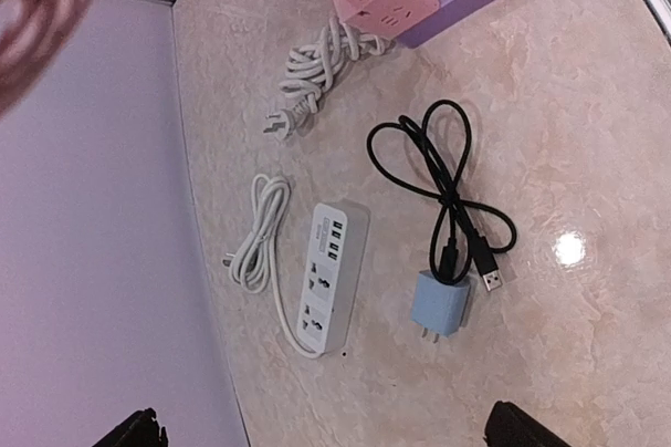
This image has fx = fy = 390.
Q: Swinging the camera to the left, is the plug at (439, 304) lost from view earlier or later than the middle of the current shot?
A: Earlier.
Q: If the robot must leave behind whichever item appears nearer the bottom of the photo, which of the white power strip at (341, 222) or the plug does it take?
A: The white power strip.
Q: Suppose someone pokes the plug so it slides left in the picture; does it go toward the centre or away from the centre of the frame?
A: Toward the centre.
